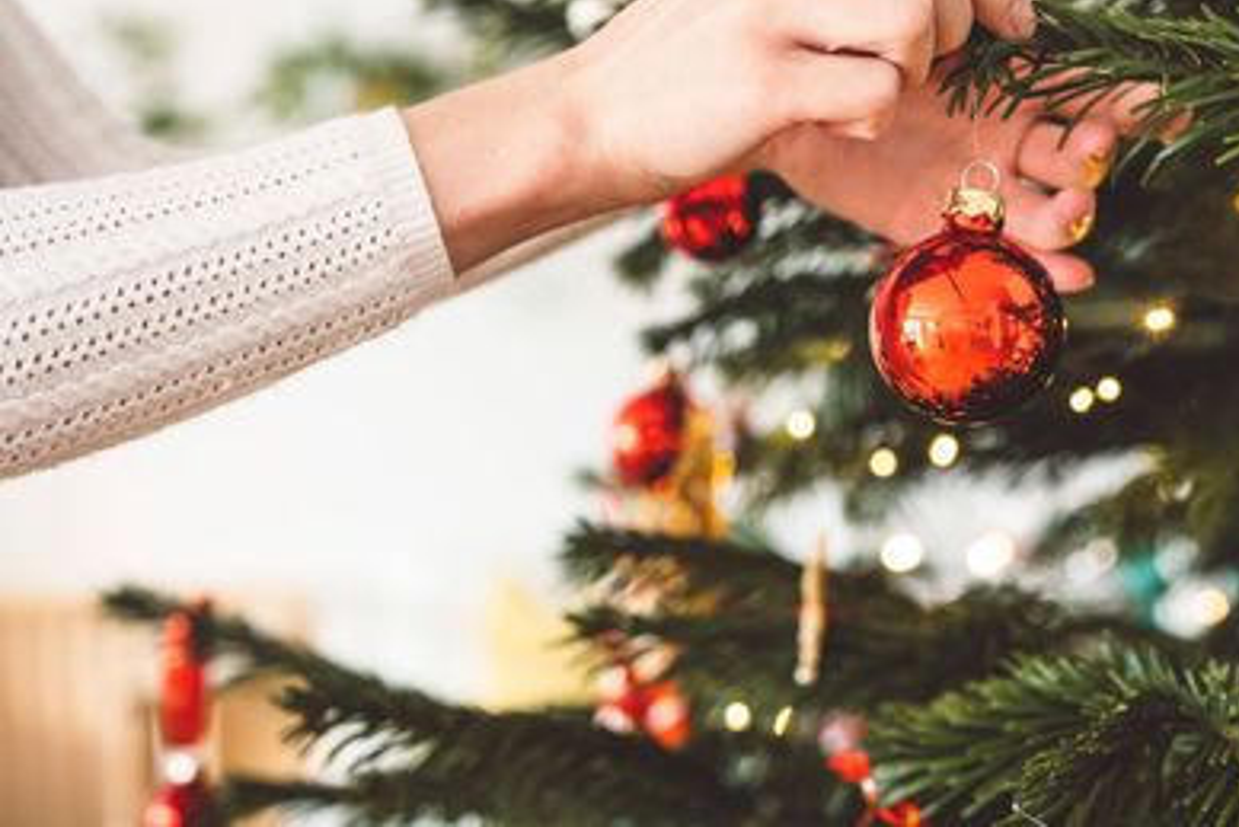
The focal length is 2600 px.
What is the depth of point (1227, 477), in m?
0.89
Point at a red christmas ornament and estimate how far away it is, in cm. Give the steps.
Position in the image: (965, 317)
Edge pixels: (959, 423), (969, 170)
Size in pixels = sqrt((969 - 959)^2 + (423 - 170)^2) = 253 px
True size ≈ 6.8 cm
Distance from the camera = focal length * true size / size in pixels = 2600 * 6.8 / 253 = 69.9 cm
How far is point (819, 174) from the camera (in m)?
0.84
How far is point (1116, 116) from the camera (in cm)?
76.7
